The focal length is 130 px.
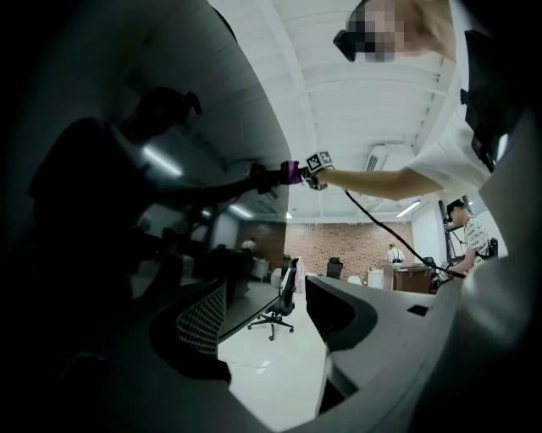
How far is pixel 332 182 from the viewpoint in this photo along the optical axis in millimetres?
448

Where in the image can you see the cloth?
(291, 172)

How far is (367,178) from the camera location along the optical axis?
1.207 feet

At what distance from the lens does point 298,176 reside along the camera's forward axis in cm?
57.9

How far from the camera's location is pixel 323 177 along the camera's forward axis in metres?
0.459
